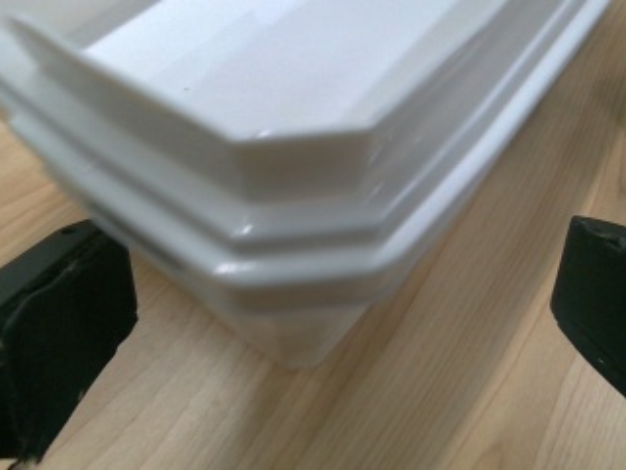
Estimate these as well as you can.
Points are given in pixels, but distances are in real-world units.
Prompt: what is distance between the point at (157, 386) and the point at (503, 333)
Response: 14.2 cm

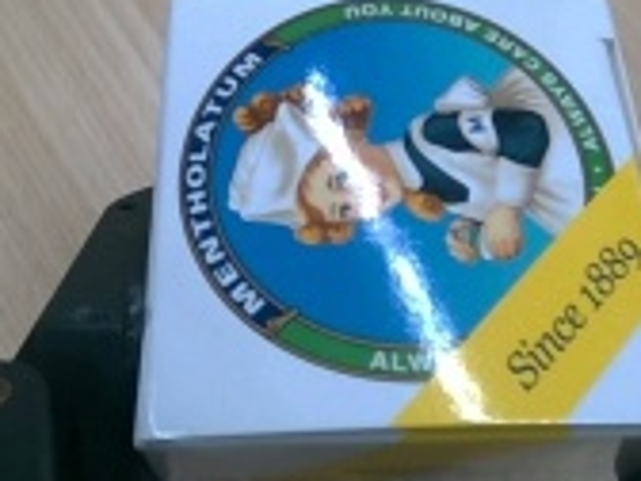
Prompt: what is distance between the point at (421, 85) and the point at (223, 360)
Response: 3.0 cm

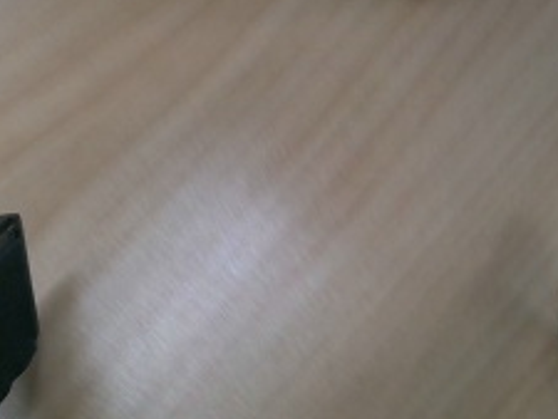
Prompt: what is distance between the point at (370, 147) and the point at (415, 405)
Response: 5.3 cm

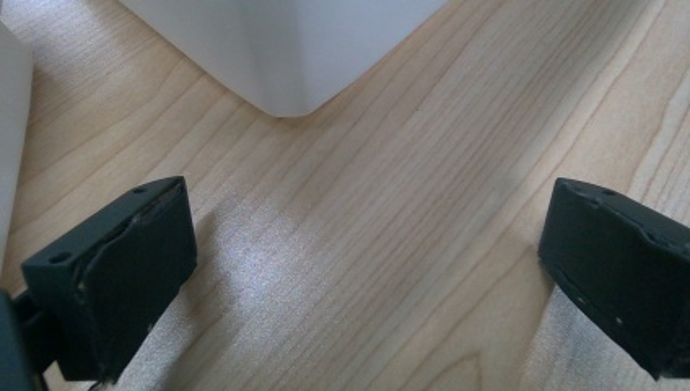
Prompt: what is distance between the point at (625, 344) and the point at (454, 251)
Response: 4.1 cm

